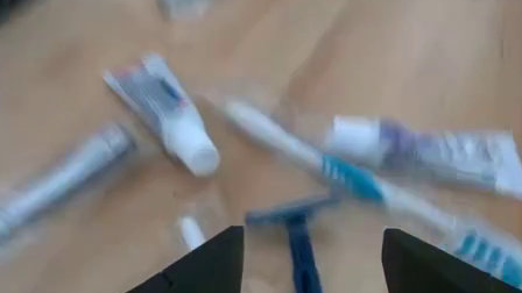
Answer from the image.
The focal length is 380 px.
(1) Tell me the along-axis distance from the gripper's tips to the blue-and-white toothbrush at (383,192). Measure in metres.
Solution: 0.063 metres
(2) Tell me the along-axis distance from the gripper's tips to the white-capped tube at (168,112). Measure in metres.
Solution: 0.080 metres
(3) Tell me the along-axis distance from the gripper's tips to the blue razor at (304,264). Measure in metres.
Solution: 0.038 metres
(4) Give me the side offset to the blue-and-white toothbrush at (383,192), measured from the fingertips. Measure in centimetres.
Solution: right by 3.4 centimetres
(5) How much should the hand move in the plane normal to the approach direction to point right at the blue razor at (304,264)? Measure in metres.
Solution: left by 0.003 metres, then down by 0.034 metres
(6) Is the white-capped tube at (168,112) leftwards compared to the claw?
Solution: yes
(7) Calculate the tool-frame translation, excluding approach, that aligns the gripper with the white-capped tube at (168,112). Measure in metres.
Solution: left by 0.066 metres, then up by 0.021 metres
